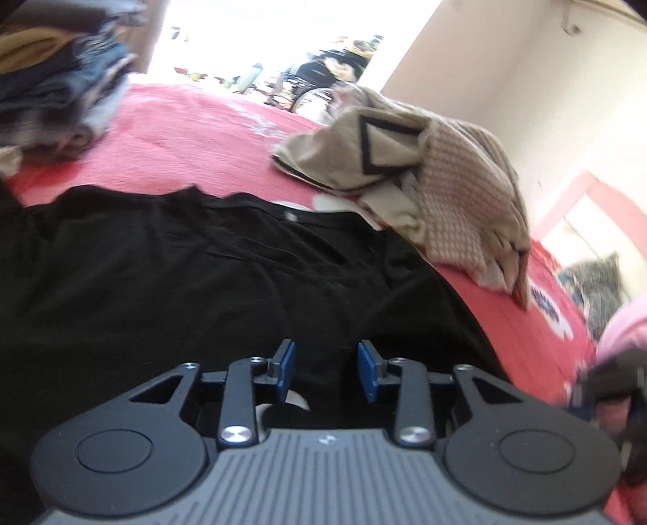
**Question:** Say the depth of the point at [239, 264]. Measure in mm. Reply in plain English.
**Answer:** The camera sees the point at [239, 264] at a depth of 213 mm.

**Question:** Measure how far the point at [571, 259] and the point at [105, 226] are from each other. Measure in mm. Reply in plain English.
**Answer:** Straight-line distance, the point at [571, 259] to the point at [105, 226]: 1623 mm.

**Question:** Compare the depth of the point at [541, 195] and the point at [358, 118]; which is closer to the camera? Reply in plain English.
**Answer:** Of the point at [541, 195] and the point at [358, 118], the lower depth value goes to the point at [358, 118].

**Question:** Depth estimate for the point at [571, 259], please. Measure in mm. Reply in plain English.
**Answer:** From the viewpoint of this photo, the point at [571, 259] is 1106 mm away.

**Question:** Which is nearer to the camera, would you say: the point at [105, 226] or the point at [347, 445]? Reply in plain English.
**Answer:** Measured from the camera, the closer of the point at [105, 226] and the point at [347, 445] is the point at [347, 445].

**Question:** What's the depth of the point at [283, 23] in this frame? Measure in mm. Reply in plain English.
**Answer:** The range from the camera to the point at [283, 23] is 1723 mm.

